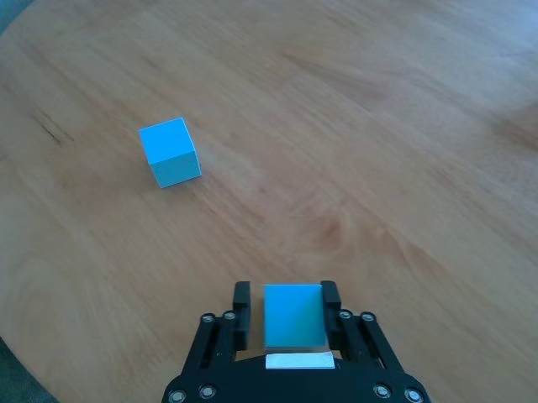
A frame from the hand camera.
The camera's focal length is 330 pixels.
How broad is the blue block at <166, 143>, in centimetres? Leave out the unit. 3.0
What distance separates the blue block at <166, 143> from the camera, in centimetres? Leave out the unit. 21.2
